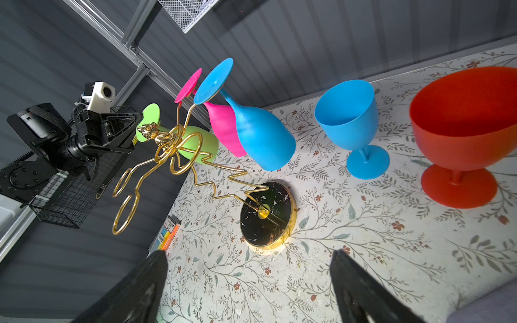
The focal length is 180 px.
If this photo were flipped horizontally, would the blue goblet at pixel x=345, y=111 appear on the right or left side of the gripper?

left

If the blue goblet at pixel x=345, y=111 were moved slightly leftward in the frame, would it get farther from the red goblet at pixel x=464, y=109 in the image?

yes

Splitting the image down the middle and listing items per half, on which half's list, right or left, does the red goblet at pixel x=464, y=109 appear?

right

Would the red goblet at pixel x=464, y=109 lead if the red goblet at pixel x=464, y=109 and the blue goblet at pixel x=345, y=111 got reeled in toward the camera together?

yes

